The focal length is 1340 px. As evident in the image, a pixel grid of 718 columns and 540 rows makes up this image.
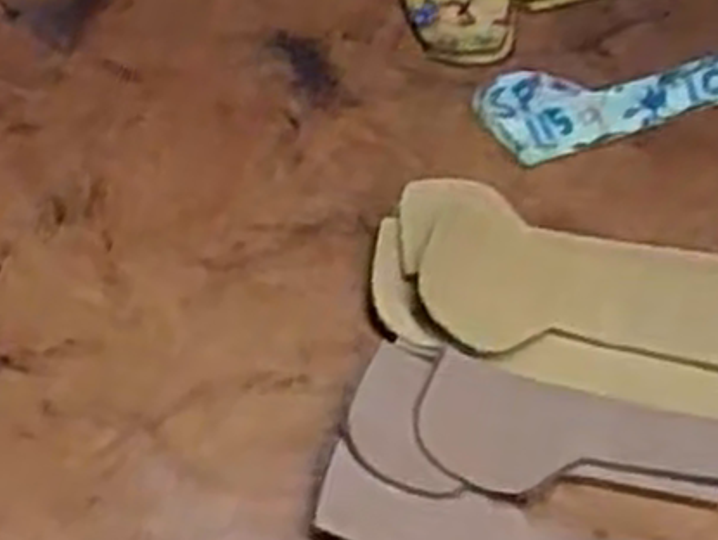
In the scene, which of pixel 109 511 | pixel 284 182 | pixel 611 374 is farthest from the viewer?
pixel 284 182

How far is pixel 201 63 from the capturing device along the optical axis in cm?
60.4

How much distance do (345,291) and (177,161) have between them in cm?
10.2

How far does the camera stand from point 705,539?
464mm

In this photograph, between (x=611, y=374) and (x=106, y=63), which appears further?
(x=106, y=63)

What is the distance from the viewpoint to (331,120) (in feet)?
1.919

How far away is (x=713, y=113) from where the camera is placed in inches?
24.14

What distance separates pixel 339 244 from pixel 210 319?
0.062m

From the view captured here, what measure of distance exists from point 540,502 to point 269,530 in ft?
0.308

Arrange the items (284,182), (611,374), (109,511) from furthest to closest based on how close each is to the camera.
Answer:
1. (284,182)
2. (611,374)
3. (109,511)

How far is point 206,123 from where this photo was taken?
587mm

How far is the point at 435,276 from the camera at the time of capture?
0.511 metres

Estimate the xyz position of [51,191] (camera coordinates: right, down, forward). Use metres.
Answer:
(-0.128, -0.033, 0.554)

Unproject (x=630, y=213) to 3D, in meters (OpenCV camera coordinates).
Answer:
(0.110, -0.023, 0.559)

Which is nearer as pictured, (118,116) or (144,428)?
(144,428)

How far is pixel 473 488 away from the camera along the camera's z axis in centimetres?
46.1

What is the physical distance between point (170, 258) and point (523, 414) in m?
0.153

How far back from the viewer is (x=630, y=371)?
1.651 ft

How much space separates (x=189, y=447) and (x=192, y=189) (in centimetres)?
12.8

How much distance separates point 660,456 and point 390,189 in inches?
6.26

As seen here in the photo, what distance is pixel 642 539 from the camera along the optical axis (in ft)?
1.517

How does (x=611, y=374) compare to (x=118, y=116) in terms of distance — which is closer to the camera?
(x=611, y=374)

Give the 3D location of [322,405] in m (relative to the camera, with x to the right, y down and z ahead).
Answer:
(-0.013, 0.049, 0.488)
